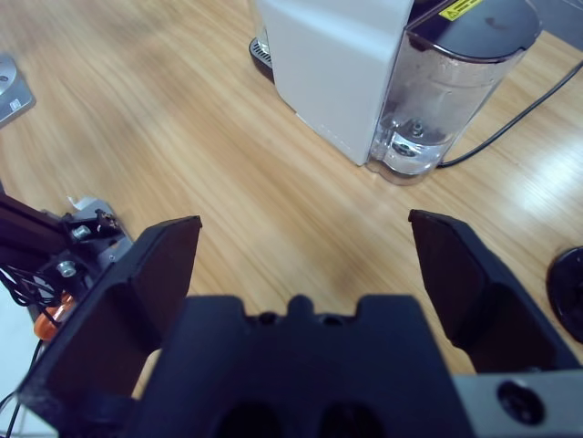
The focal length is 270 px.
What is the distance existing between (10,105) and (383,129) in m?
0.576

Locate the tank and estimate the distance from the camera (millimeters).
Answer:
[450,87], 199 millimeters

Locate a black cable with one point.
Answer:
(510, 124)

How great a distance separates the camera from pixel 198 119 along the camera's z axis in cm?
38.8

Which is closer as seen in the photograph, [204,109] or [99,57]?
[204,109]

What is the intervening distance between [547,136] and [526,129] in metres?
0.027

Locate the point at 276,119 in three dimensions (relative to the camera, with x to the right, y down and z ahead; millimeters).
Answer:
(-32, -159, 381)

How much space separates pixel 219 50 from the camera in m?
0.443

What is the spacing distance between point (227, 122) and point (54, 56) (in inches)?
15.10

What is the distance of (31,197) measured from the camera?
354 millimetres

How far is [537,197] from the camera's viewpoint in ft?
1.037

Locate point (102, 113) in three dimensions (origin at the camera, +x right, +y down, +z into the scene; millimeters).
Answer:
(-296, -178, 403)

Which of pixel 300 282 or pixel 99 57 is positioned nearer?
pixel 300 282

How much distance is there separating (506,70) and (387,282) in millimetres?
203

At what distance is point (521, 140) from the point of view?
0.346m

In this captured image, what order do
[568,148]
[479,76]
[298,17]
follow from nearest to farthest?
[479,76] < [298,17] < [568,148]

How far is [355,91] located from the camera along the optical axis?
0.850ft

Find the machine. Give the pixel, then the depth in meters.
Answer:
(332, 64), 0.260 meters

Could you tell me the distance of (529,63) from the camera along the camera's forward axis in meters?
0.395

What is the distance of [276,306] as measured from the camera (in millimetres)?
286
